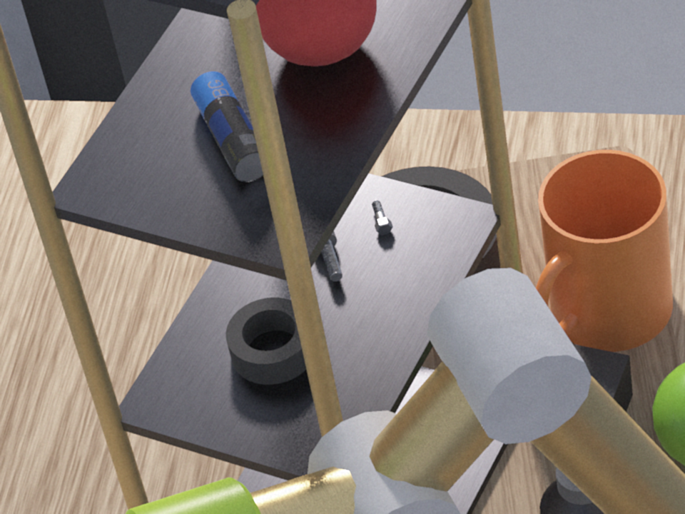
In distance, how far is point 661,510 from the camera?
135.0cm

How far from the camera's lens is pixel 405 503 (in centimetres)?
125.7

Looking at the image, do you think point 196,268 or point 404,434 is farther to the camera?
point 196,268

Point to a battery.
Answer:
(227, 124)

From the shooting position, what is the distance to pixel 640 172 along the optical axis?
1.746m

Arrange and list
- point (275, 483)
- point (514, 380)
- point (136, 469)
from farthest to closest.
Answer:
point (275, 483) > point (136, 469) > point (514, 380)

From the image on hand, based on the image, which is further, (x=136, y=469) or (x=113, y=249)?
(x=113, y=249)

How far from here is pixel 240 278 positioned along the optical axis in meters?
1.602

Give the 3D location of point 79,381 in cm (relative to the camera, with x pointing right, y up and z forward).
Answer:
(-18.3, -8.6, 182.1)

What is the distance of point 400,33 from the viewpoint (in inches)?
57.42

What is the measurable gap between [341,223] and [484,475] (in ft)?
0.678

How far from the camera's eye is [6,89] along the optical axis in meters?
1.333

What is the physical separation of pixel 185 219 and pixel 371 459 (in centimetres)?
18.6

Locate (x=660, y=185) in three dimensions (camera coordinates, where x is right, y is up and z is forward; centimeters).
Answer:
(20.9, 4.7, 172.2)

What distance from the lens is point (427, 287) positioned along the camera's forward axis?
5.174 ft

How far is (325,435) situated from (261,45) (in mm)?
203

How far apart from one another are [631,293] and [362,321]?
246mm

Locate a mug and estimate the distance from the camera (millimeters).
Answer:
(611, 273), 1716 millimeters

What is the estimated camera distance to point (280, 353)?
1532 mm
